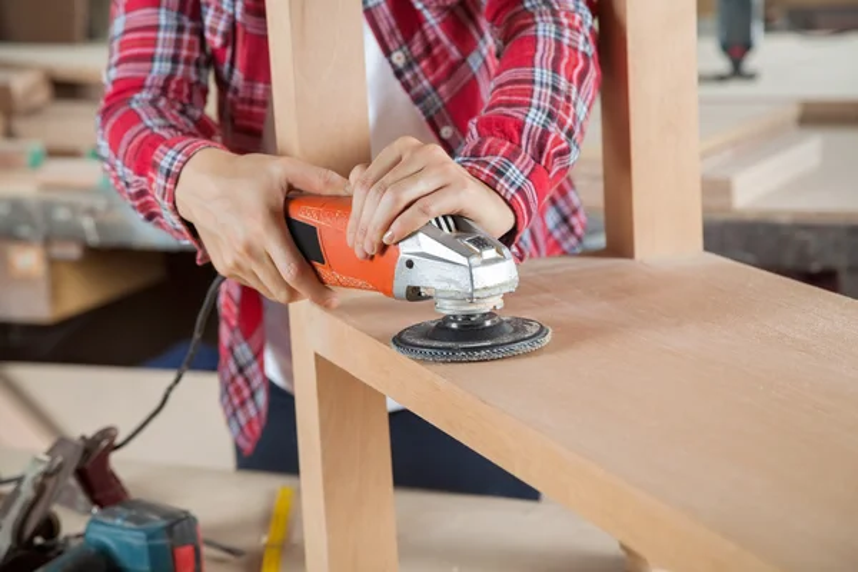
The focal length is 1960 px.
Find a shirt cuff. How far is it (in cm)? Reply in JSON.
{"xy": [169, 180], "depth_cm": 170.8}
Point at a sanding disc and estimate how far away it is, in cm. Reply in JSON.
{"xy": [471, 338], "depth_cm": 143.7}
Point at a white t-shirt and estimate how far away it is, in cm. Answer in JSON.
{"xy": [383, 133], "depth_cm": 195.6}
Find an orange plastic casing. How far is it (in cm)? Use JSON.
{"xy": [333, 245], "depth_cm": 152.8}
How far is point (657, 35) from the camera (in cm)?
168.2
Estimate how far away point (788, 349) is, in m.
1.415
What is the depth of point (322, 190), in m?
1.567
